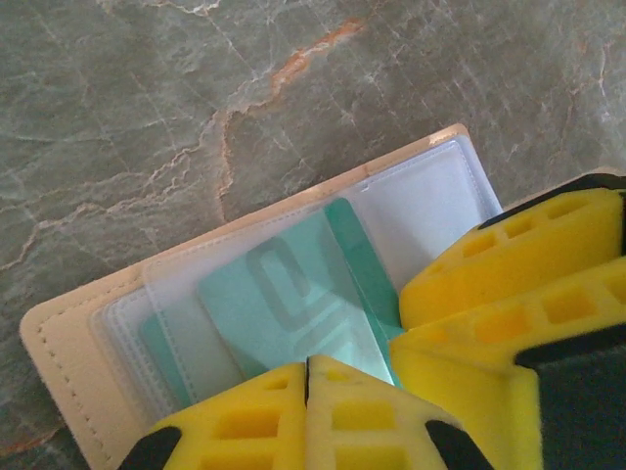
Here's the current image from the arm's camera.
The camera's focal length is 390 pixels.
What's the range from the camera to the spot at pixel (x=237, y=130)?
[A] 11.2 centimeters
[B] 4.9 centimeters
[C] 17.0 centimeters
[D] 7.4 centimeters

A

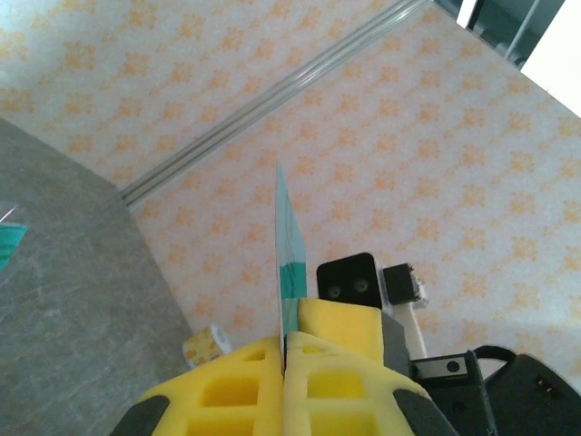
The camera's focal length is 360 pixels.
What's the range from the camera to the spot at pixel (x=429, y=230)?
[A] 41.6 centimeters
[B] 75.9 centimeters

B

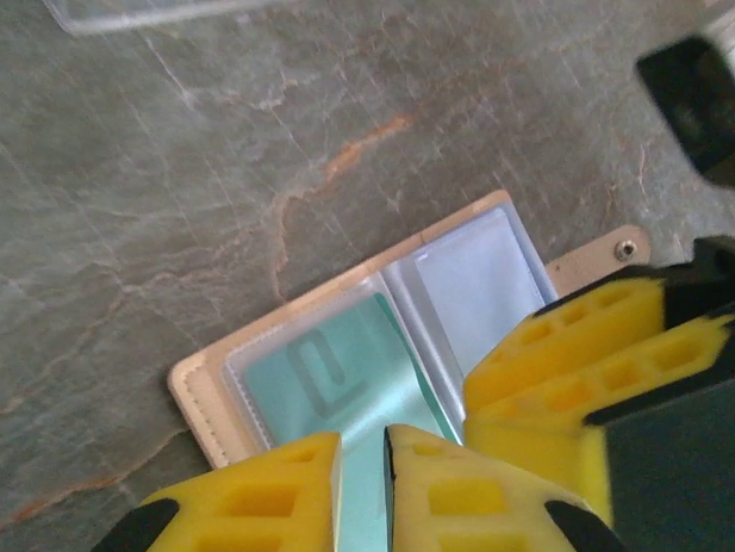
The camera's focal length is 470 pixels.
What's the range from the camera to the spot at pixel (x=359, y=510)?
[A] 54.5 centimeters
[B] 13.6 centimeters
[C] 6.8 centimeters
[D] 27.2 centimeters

B

